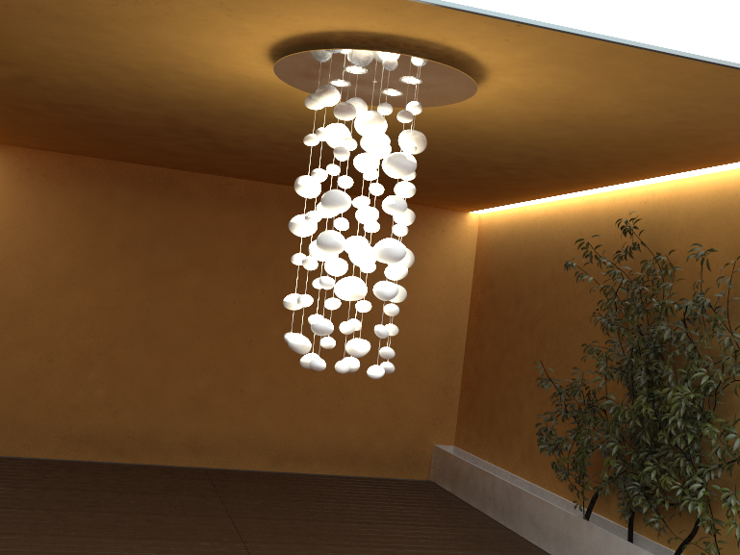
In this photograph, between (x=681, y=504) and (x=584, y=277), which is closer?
(x=681, y=504)

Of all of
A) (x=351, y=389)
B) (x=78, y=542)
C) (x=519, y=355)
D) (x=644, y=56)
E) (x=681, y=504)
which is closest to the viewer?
(x=644, y=56)

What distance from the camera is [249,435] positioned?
881 centimetres

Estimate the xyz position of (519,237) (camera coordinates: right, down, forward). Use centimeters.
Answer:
(148, -40, 861)

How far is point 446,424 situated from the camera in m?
9.46

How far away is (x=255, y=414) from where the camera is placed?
8.82 meters

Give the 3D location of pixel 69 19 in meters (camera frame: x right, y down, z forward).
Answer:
(-1.40, -1.20, 3.96)

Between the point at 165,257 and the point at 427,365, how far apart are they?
3057 millimetres

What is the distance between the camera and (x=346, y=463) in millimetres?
9124

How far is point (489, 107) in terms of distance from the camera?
481 cm

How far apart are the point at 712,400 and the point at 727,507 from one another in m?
0.69

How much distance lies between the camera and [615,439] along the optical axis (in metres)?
5.87

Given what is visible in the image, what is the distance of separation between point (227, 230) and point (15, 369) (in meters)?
2.49

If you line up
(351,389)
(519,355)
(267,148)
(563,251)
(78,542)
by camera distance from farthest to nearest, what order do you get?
(351,389) > (519,355) > (563,251) > (267,148) > (78,542)

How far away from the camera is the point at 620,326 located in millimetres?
6277

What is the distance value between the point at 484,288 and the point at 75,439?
4.51 meters

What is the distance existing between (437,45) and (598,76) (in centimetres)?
79

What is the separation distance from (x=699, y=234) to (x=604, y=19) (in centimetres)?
295

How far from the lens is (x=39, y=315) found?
8192mm

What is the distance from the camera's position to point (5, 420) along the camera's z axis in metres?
8.09

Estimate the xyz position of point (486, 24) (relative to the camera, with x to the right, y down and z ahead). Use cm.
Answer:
(46, -101, 349)

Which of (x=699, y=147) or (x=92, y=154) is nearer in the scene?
(x=699, y=147)

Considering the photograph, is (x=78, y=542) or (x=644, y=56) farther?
(x=78, y=542)
